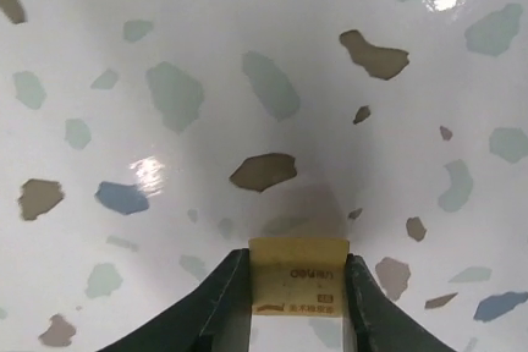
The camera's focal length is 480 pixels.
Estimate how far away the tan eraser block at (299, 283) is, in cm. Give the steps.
Actual size ≈ 2.3 cm
Edges: (299, 237), (299, 314)
Apparent size = 314 - 237 = 77 px
Distance from the camera = focal length · actual size / apparent size = 480 · 2.3 / 77 = 14.3 cm
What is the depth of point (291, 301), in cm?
13.5
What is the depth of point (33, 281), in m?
0.166
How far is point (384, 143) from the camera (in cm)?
14.0
